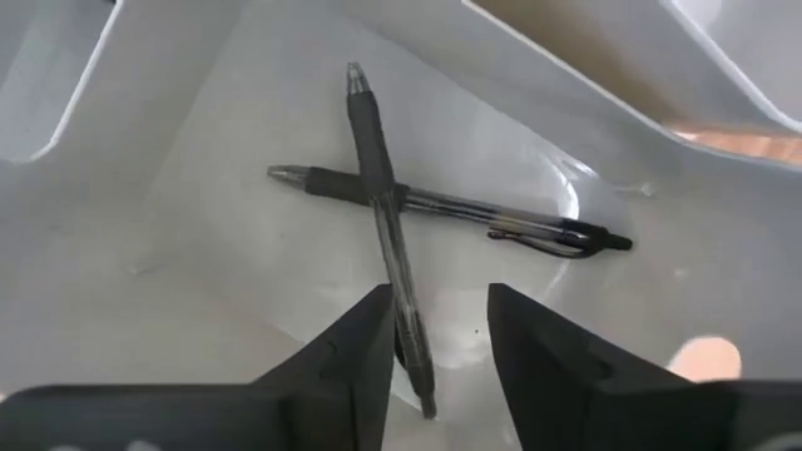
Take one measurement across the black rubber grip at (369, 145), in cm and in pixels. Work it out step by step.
Real size ≈ 3.5 cm
Edges: (358, 94), (381, 193)
Size in the image = √((381 − 358)² + (193 − 94)²) = 102 px
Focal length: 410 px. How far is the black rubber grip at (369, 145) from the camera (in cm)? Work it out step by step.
Depth = focal length × real size ÷ size in the image = 410 × 3.5 ÷ 102 = 14.1 cm
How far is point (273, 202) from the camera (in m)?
0.16
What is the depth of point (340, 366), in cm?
6.3
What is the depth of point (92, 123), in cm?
12.7
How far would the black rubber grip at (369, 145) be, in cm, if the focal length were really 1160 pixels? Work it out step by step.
Depth = focal length × real size ÷ size in the image = 1160 × 3.5 ÷ 102 = 39.8 cm
